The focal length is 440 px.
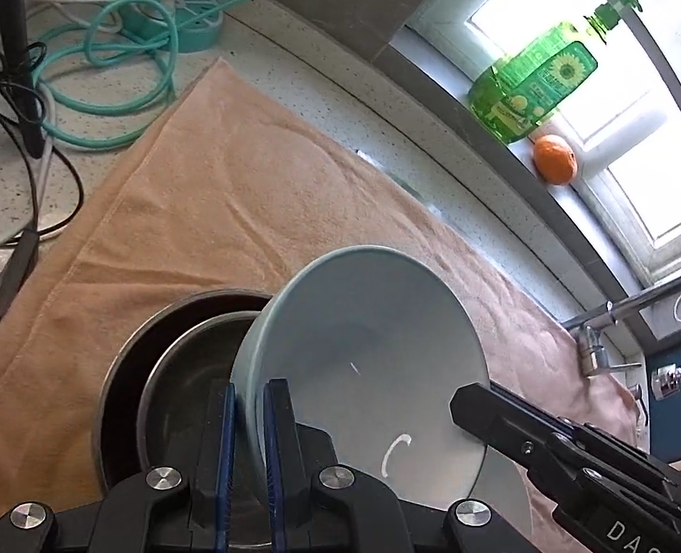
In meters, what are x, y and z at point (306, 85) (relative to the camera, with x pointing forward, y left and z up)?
(0.493, 0.033, 0.228)

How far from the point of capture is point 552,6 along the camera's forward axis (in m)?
0.508

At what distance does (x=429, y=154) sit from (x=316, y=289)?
1.583ft

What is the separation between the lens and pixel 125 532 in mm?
57

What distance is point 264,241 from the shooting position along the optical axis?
0.309 metres

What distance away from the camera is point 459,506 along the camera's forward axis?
7.2 cm

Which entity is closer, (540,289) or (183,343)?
(183,343)

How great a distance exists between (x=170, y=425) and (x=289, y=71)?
44.3 cm

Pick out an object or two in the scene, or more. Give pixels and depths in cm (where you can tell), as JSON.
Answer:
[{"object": "dark bowl", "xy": [122, 375], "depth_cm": 15.5}, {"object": "pale blue bowl", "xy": [365, 347], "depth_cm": 17.4}, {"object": "tap", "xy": [654, 291]}, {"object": "steel bowl", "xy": [186, 375], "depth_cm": 17.7}]

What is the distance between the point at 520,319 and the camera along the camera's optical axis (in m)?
0.490

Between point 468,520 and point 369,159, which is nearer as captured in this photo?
point 468,520

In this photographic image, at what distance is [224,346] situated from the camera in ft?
0.632

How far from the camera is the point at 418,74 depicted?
51.3 cm

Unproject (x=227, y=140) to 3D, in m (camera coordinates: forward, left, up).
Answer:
(0.330, 0.087, 0.108)

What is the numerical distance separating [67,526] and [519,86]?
0.577 metres

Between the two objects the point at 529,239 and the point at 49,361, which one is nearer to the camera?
the point at 49,361

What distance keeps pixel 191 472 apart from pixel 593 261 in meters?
0.748

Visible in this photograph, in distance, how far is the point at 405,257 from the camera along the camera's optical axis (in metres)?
0.166
